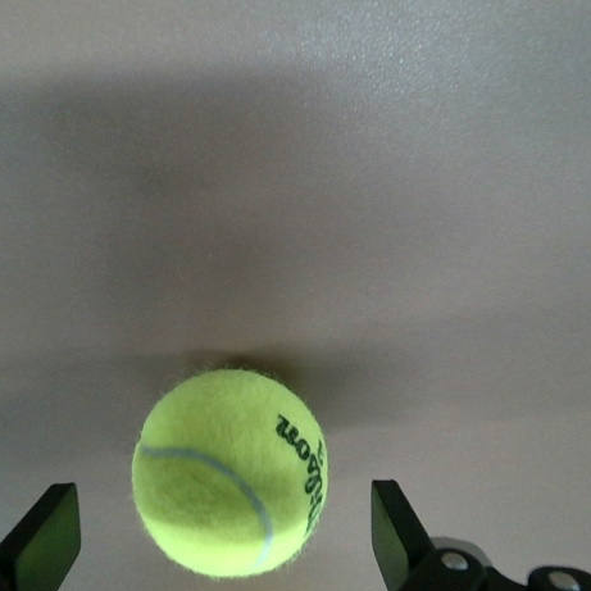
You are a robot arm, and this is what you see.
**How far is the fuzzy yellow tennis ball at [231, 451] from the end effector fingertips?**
22 mm

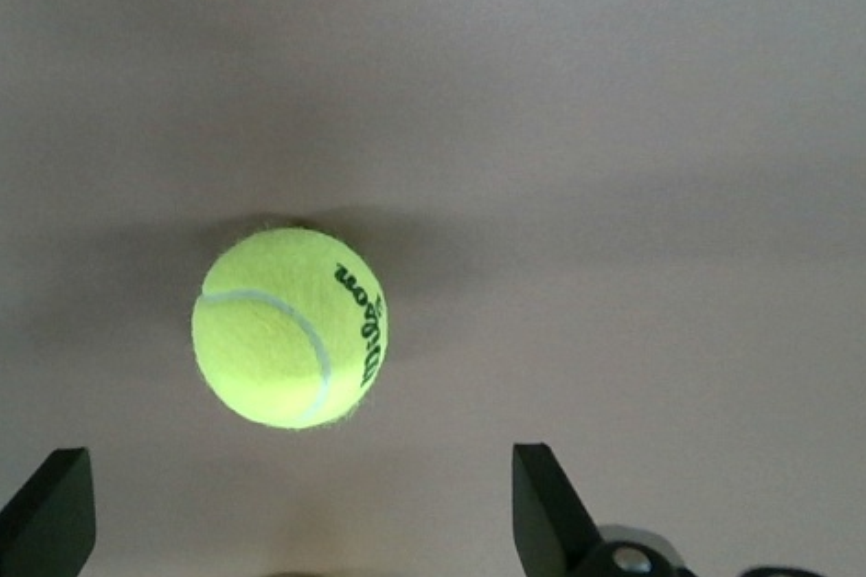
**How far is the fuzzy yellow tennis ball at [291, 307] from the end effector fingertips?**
66 mm

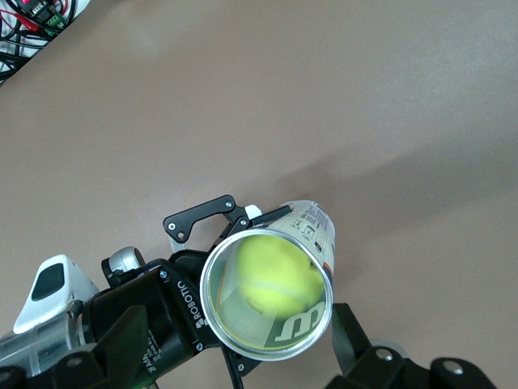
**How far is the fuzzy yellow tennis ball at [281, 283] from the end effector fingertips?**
43 mm

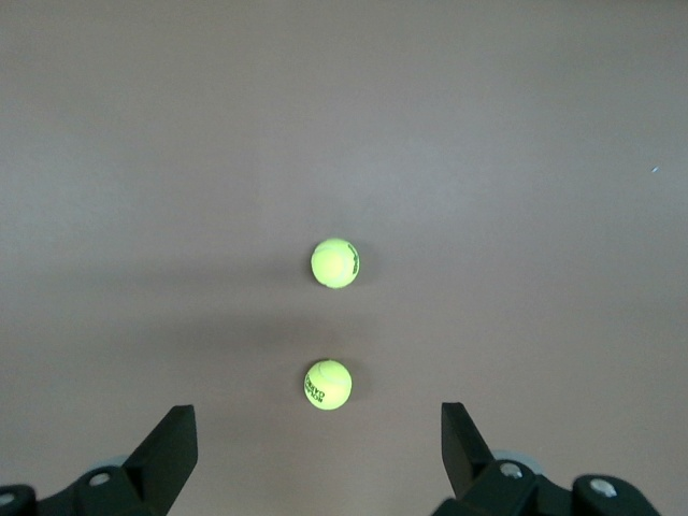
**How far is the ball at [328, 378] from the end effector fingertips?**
425 mm

